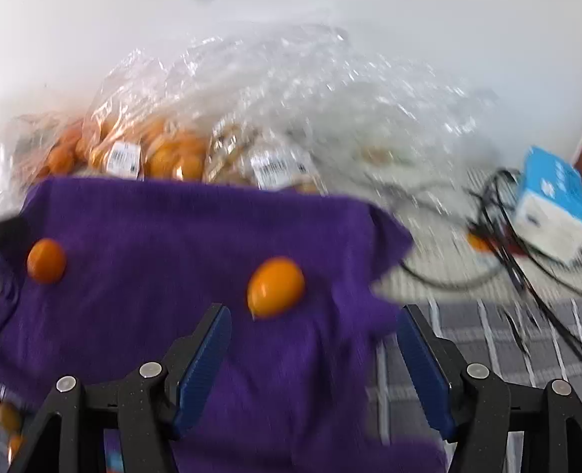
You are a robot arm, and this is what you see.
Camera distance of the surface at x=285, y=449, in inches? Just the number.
5.7
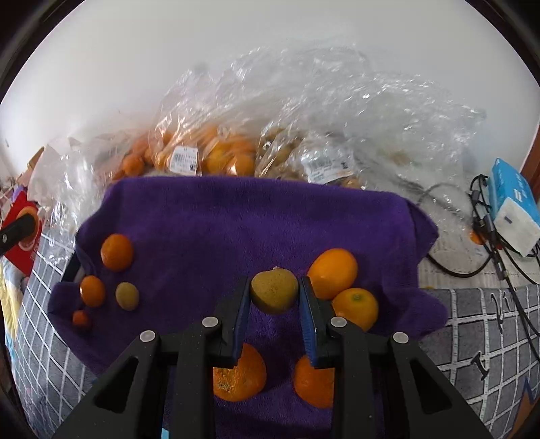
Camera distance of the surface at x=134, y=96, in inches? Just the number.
10.7
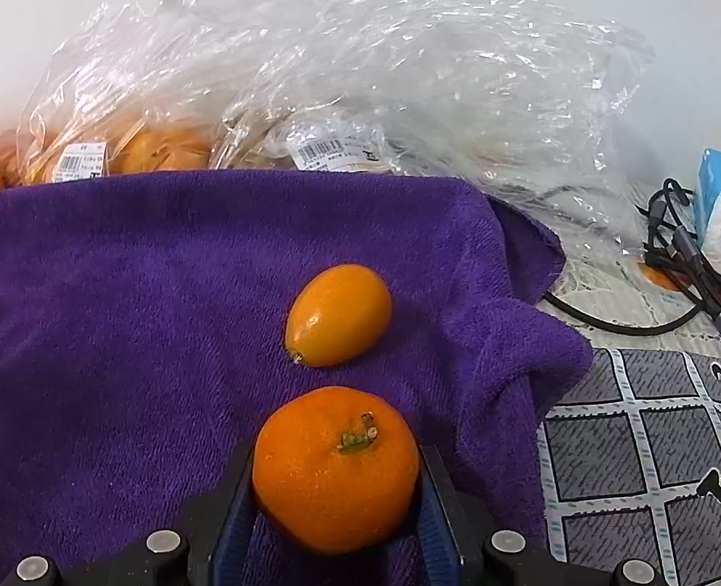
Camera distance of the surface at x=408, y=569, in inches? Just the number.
3.9
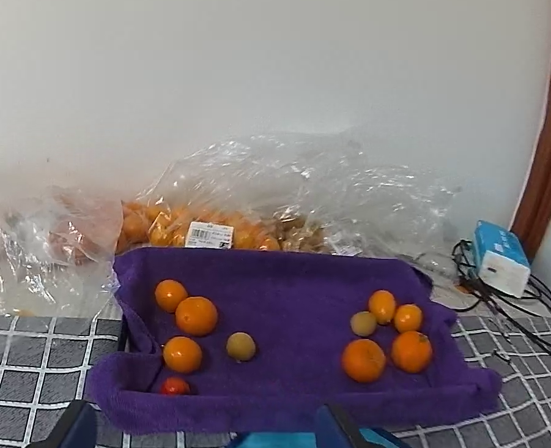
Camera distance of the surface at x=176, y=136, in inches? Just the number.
20.2
